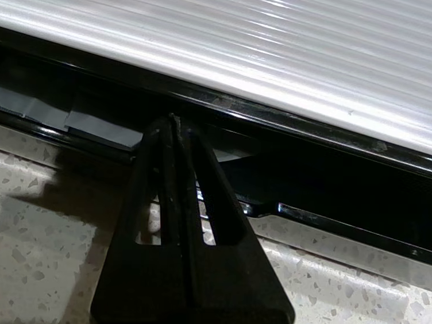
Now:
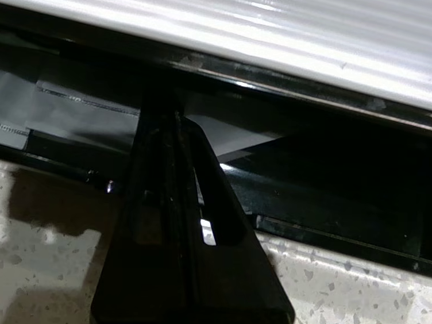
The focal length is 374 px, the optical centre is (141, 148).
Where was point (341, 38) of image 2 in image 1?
[348, 87]
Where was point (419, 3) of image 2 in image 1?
[414, 61]
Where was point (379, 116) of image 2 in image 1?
[381, 156]
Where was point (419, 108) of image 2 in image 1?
[416, 151]
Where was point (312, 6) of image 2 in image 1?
[323, 59]
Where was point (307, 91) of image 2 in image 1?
[319, 132]
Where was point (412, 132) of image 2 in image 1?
[409, 171]
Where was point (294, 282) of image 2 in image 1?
[299, 307]
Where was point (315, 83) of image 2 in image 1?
[326, 125]
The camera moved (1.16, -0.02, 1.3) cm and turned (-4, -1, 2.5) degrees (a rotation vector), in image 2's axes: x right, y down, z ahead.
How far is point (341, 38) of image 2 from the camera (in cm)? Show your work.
Match in image 1: (348, 87)
Lens distortion: small
Corrected for the turn = (348, 87) rotated by (4, 1, -2.5) degrees = (356, 50)
Shift in x = 356 − 341 = 15 px
Pixels from centre = 356 − 141 = 215 px
Depth = (focal length × move right − pixels from centre × move ahead) / shift = (374 × 1.16 − 215 × 1.3) / 15 = (433.84 − 279.5) / 15 = 154.34 / 15 = 10.3 cm
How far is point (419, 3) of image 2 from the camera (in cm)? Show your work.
Match in image 1: (414, 61)
Lens distortion: small
Corrected for the turn = (414, 61) rotated by (4, 1, -2.5) degrees = (425, 19)
Shift in y = 19 − 3 = 16 px
Pixels from centre = 19 − 148 = -129 px
Depth = (focal length × move down − pixels from centre × move ahead) / shift = (374 × (-0.02) − (-129) × 1.3) / 16 = (-7.48 − (-167.7)) / 16 = 160.22 / 16 = 10.0 cm
